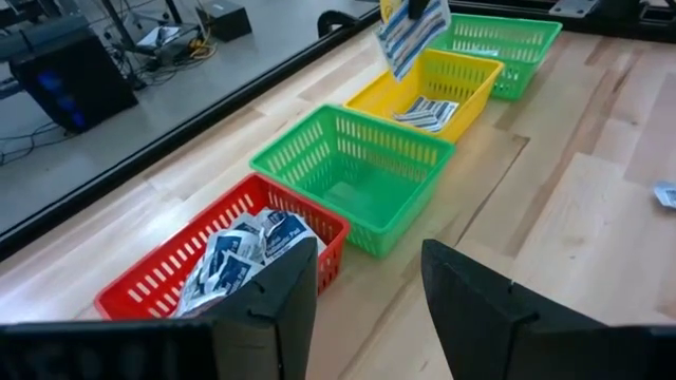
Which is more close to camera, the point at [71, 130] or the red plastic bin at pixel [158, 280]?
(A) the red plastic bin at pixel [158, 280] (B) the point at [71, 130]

(A)

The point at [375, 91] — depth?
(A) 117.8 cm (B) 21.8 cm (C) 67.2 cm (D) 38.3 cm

(D)

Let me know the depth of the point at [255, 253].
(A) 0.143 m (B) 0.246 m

(B)

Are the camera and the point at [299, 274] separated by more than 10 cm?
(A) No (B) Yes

(A)

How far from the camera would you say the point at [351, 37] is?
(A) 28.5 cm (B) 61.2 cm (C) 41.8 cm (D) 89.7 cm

(B)

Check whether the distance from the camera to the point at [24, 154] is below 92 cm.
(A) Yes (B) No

(B)

